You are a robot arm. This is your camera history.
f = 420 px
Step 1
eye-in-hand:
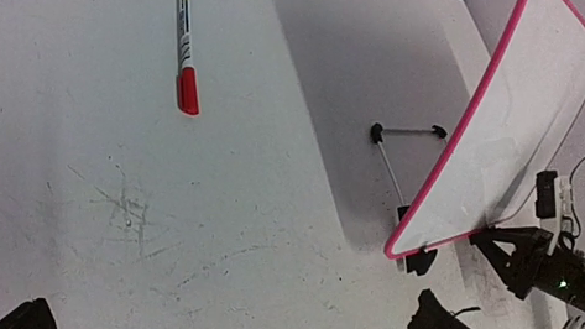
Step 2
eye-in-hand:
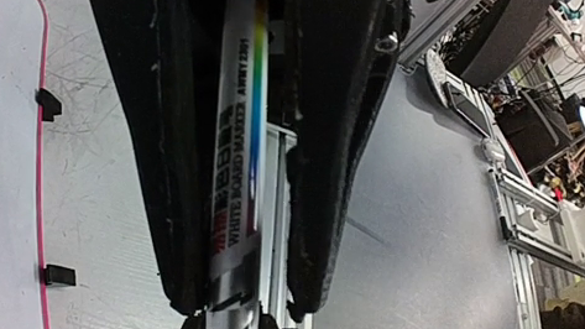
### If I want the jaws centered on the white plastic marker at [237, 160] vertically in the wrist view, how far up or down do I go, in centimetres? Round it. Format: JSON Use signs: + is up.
{"up_cm": 4}

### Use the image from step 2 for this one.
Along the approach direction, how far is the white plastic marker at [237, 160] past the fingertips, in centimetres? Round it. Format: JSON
{"value_cm": 1}

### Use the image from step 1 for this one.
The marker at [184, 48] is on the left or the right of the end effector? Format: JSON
{"value": "left"}

